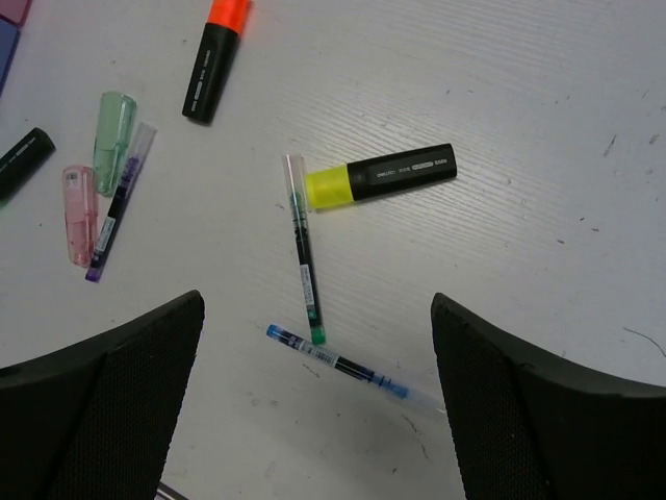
what is distance of the point at (452, 280) to the camera
A rough figure will do.
11 in
how far apart the point at (564, 56) and the point at (251, 345)
A rough figure will do.
12 in
I want the depth gap: how far behind the point at (558, 461) is the point at (416, 153)? A rough figure will do.
8 in
Compute the depth of the point at (564, 56) in camera coordinates. A rough figure will do.
11 in
